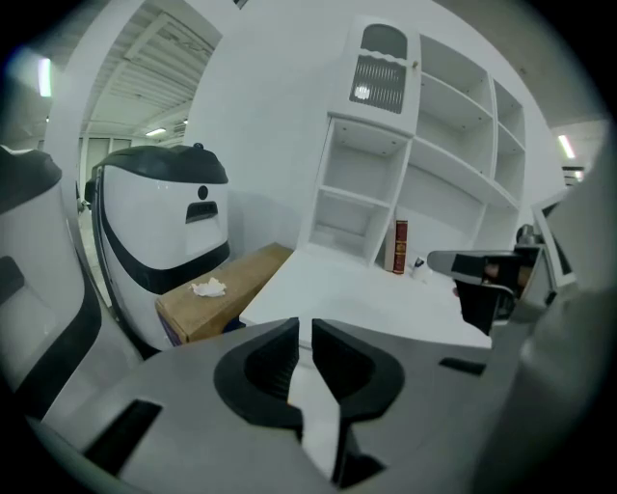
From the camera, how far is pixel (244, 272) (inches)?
19.5in

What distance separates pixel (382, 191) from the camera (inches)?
24.1in

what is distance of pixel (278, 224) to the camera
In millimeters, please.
847mm

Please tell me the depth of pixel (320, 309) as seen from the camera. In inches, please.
11.8in

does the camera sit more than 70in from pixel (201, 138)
no

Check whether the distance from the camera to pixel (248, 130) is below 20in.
no

